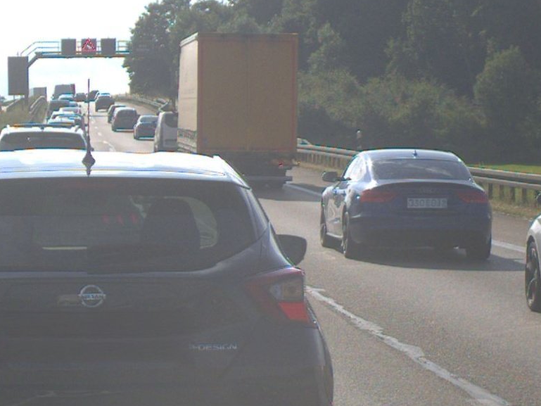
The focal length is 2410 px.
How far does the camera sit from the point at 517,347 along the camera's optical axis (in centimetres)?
1797

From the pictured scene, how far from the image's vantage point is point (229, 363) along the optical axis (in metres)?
8.26

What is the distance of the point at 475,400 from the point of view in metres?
14.1

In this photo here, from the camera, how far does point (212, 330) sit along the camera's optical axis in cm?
825

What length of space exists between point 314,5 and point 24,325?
53090 millimetres

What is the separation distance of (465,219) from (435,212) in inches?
14.7

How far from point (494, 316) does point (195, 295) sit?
1293cm

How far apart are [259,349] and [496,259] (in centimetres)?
2216

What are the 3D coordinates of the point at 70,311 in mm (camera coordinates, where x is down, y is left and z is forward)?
(354, 659, 7933)

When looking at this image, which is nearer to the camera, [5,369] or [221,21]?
[5,369]

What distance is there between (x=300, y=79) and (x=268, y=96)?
92 centimetres

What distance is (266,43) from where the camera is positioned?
60919mm

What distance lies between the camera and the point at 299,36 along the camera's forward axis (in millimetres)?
60764

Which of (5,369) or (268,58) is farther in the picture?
(268,58)

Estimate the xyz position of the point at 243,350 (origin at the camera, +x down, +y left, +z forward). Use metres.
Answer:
(0.50, 0.10, 8.33)

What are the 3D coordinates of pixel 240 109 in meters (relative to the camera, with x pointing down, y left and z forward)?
(-2.34, 0.77, 60.93)

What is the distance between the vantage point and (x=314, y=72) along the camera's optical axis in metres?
60.6

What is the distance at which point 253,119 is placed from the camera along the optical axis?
60.9 meters

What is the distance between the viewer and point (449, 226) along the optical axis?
29.4 meters

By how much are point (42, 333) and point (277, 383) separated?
826mm
